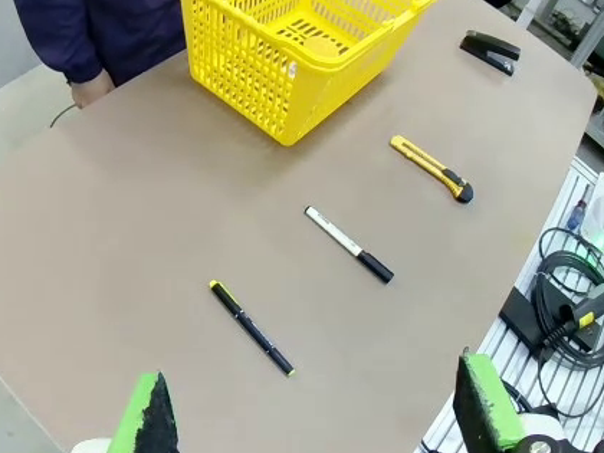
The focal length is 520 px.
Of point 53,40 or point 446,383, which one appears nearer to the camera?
point 446,383

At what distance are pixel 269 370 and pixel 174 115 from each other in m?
0.364

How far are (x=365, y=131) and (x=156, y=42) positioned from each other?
383 millimetres

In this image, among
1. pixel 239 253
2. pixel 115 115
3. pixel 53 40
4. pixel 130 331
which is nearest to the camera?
pixel 130 331

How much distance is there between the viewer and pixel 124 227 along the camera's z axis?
580mm

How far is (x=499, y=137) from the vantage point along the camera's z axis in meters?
0.832

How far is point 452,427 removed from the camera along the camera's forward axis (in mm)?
700

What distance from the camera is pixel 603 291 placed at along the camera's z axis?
83.6cm

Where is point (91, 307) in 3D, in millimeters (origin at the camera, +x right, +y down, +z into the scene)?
(-225, 87, 523)

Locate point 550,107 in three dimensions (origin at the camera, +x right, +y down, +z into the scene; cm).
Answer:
(48.9, -23.1, 92.8)

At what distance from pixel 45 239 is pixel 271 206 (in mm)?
276

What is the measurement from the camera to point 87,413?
1.522ft

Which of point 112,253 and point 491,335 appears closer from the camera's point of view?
point 112,253

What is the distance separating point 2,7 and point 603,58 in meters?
3.198

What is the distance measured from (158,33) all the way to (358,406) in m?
0.651

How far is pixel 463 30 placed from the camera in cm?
99.0

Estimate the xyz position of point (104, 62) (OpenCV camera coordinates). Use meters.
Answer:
(-0.345, -0.288, 0.837)

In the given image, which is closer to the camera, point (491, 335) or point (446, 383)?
point (446, 383)

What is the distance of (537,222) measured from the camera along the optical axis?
0.750m

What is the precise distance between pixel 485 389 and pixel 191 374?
17.52 inches

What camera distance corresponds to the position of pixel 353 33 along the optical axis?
84.0 cm

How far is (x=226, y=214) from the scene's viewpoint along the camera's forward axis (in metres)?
0.623

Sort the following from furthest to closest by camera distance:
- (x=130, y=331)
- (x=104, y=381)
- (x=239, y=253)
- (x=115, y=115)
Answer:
(x=115, y=115)
(x=239, y=253)
(x=130, y=331)
(x=104, y=381)
